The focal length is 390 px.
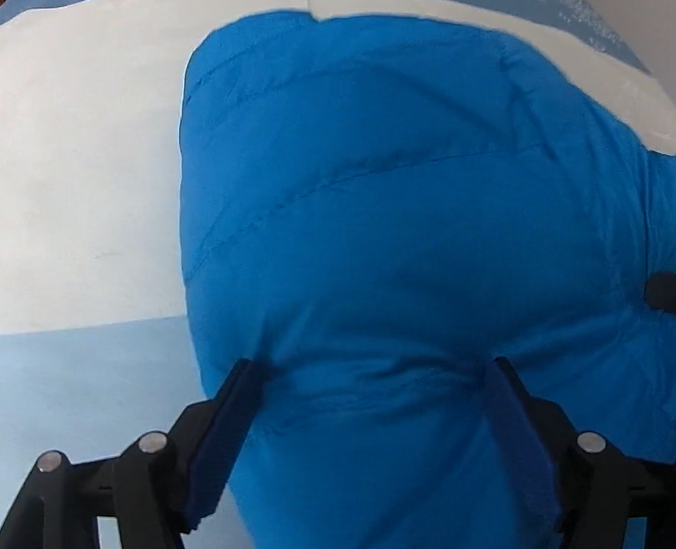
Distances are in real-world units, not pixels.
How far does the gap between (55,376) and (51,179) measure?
10.7 centimetres

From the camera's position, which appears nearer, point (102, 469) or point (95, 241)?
point (102, 469)

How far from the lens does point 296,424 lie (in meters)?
0.109

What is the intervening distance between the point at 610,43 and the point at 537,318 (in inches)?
22.96

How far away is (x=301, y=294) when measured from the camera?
0.373 ft

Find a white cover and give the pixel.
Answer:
(23,185)

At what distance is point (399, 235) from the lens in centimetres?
12.1

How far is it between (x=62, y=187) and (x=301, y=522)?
193 mm

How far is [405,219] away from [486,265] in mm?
31

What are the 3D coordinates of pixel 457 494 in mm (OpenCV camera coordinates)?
(35, 67, 99)

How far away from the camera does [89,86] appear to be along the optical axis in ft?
0.638

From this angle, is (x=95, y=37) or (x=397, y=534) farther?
(x=95, y=37)

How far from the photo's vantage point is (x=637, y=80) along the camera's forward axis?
0.371 meters

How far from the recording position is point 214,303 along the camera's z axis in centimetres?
12.3

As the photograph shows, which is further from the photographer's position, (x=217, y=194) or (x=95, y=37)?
(x=95, y=37)

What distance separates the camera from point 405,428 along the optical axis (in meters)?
0.105

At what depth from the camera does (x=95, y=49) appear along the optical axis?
0.208 metres

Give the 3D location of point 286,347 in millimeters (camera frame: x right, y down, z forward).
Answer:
(-15, 21, 112)
